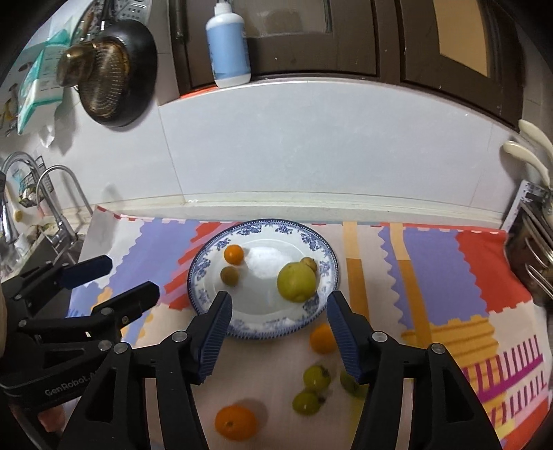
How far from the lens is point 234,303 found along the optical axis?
27.2 cm

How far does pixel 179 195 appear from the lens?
0.399m

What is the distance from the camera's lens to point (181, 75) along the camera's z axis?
0.286m

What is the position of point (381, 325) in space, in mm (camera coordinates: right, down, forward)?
(128, 109, 230)

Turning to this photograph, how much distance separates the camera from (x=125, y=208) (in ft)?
1.412

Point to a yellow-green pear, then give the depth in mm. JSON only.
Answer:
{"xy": [297, 280], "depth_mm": 246}

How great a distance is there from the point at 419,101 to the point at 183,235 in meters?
0.471

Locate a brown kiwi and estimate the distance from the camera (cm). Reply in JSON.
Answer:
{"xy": [229, 276], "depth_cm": 28.5}

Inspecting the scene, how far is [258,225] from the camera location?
1.234 feet

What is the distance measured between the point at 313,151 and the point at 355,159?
0.068m

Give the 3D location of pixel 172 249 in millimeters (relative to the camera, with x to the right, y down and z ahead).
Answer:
(-202, 21, 365)

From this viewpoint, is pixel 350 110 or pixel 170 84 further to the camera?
pixel 170 84

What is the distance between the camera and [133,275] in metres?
0.320

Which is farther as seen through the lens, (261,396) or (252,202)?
(252,202)

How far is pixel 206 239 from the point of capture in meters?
0.377

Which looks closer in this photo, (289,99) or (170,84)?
(289,99)

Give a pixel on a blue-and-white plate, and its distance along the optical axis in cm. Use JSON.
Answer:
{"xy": [204, 270], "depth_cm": 31.0}

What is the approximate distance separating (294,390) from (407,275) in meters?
0.227

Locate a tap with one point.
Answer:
[48, 198]

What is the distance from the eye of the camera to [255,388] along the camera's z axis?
18.7 cm

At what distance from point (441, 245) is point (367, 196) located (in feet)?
0.566
